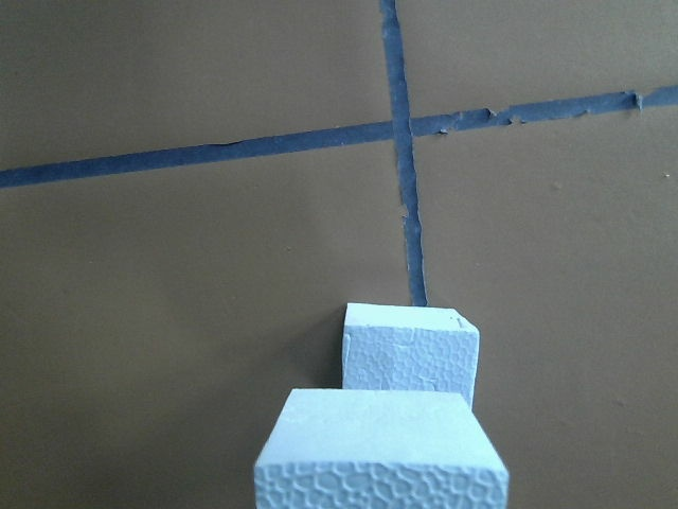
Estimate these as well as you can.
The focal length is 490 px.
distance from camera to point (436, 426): 13.3 cm
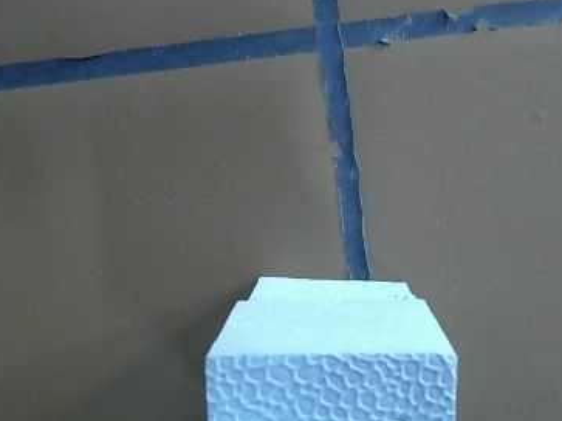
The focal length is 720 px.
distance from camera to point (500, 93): 28.0 cm
